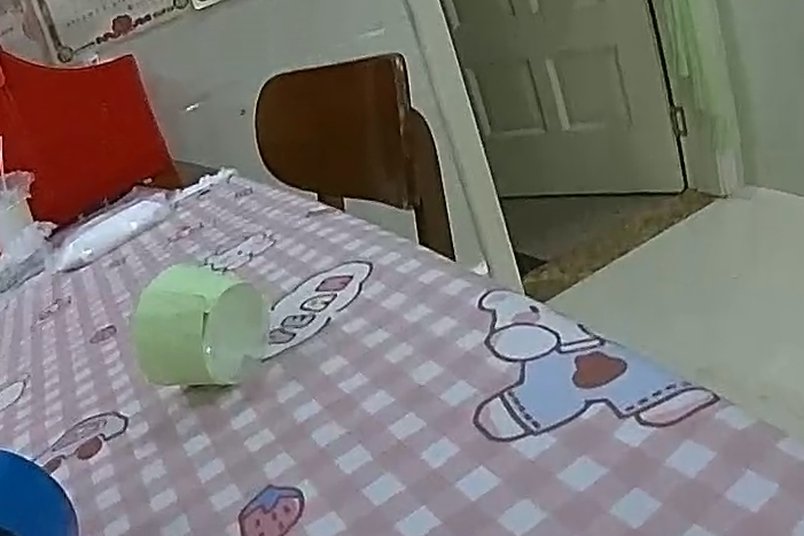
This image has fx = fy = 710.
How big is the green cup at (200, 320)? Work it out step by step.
Actual size: about 5.7 cm
Edge pixels: (200, 266), (200, 385)
Apparent size = 385 - 266 = 119 px
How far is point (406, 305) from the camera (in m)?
0.36
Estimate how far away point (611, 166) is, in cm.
225.2
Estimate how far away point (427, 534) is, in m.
0.22
